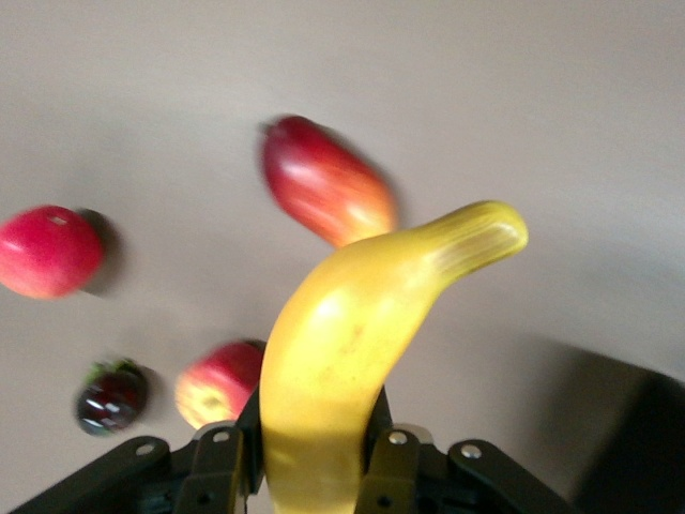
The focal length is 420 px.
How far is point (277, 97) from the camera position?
32.7 centimetres

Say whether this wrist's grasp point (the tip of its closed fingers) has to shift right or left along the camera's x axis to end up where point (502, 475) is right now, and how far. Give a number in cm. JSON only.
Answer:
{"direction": "right", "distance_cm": 4.8}

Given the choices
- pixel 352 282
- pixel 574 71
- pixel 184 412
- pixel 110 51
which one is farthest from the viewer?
pixel 110 51

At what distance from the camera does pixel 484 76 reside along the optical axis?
29.4 cm

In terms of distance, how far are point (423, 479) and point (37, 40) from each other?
458 mm

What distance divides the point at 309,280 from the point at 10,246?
324 millimetres

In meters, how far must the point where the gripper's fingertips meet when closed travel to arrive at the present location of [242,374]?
0.168

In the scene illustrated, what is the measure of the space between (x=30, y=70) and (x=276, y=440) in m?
0.420

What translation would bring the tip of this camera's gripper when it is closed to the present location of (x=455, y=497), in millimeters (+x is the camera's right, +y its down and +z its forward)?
(38, -2, -60)

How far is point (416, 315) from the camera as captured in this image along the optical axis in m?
0.124

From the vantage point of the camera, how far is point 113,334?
39.8cm

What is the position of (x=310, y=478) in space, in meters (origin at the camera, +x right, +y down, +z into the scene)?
(-0.011, 0.066, 0.127)

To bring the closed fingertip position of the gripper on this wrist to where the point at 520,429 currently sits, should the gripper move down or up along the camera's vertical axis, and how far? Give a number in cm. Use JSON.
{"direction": "down", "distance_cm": 7.4}

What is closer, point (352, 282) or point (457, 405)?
point (352, 282)

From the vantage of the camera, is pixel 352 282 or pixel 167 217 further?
pixel 167 217

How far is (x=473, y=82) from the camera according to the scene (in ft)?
0.973

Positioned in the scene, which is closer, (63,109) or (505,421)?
(505,421)

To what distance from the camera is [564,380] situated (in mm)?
319

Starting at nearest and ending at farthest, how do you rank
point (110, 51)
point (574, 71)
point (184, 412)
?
1. point (574, 71)
2. point (184, 412)
3. point (110, 51)

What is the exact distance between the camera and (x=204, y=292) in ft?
1.212

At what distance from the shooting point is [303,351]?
0.121 meters

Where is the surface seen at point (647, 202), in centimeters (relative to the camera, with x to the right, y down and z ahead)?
(21.0, -4.1, 28.7)

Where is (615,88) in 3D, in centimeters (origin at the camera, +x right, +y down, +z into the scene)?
(18.4, -11.8, 27.9)

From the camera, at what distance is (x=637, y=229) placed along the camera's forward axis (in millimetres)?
291

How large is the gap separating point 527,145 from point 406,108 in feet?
0.299

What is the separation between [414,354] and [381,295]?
0.772 feet

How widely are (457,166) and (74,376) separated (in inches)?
16.50
